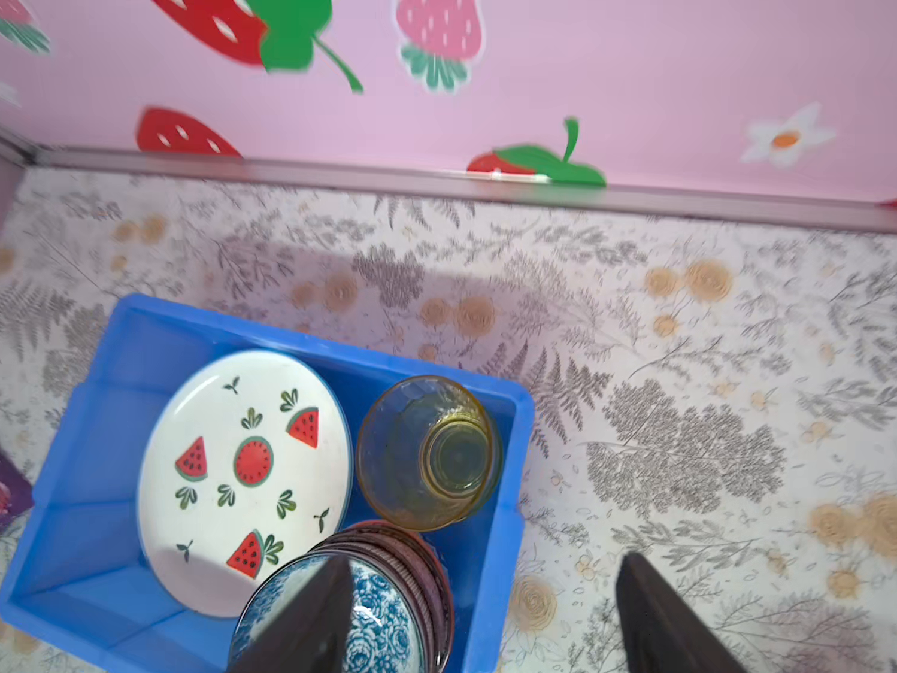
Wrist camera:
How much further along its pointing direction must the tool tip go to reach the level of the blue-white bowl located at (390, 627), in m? 0.081
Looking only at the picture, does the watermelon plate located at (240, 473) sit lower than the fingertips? No
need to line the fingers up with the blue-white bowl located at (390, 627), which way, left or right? left
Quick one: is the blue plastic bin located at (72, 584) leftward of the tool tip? Yes
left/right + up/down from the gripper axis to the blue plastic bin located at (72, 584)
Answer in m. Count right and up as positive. [-0.341, -0.228]
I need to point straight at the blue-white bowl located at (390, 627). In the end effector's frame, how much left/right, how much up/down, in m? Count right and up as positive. [-0.053, -0.155]
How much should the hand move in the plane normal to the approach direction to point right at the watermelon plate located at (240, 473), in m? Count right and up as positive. [-0.213, -0.165]
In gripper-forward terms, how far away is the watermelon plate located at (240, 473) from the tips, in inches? 8.4
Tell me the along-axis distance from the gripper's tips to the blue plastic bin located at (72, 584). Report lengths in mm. 160
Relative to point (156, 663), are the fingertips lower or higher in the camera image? Higher
